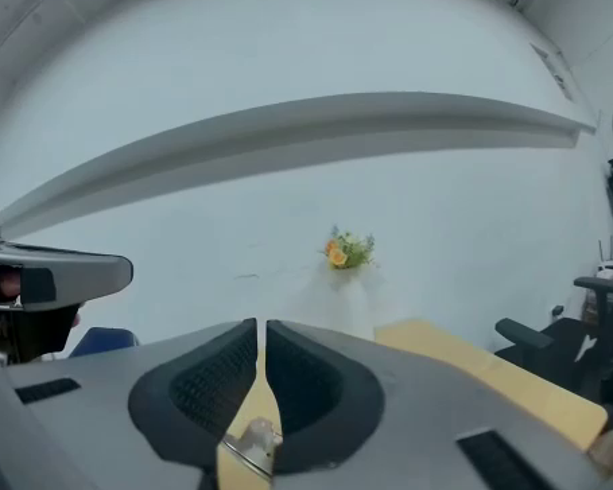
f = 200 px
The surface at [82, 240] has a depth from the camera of 58.7 centimeters.
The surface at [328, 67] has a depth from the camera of 55.5 centimeters.
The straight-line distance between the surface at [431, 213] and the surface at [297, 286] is 57.8 centimeters.
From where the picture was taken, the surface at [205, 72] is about 50.2 centimeters away.
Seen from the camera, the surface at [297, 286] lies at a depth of 68.9 centimeters.
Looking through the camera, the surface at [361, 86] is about 56.4 centimeters away.
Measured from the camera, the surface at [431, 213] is 75.4 centimeters away.
